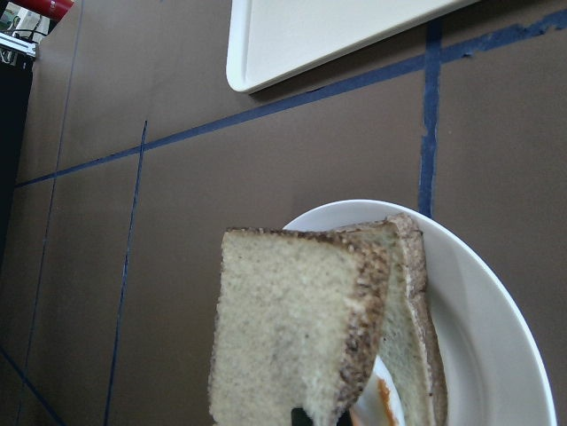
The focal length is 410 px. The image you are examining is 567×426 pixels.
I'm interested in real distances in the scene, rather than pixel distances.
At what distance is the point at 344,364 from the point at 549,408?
9.2 centimetres

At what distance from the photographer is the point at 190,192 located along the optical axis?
43.6 centimetres

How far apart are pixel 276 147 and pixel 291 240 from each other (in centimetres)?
20.8

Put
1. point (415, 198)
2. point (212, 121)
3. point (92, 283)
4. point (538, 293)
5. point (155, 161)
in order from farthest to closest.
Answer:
1. point (92, 283)
2. point (155, 161)
3. point (212, 121)
4. point (415, 198)
5. point (538, 293)

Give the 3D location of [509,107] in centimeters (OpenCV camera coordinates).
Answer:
(11.7, -5.4, 21.2)

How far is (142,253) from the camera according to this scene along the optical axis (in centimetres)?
49.7

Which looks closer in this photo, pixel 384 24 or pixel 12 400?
pixel 384 24

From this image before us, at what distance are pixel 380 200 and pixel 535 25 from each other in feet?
0.402

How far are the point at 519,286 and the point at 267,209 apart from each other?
0.638 ft

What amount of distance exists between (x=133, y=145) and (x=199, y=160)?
7.22 inches

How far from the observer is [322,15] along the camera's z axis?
1.065ft

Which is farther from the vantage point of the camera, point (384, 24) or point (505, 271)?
point (384, 24)

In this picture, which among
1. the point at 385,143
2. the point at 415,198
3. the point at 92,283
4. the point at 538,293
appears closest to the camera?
the point at 538,293

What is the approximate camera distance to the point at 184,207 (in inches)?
17.33

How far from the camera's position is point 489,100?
8.68 inches

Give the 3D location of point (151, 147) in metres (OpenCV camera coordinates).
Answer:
(-0.169, -0.081, 0.522)

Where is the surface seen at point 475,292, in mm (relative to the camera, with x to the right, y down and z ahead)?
(84, 36, 181)

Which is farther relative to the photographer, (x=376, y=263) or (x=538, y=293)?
(x=538, y=293)

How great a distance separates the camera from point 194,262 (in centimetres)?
41.0

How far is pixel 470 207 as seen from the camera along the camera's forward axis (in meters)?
0.219

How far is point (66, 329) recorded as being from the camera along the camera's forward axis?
653mm

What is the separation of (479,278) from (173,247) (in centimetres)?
33.7

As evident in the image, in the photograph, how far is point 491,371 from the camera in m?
0.177
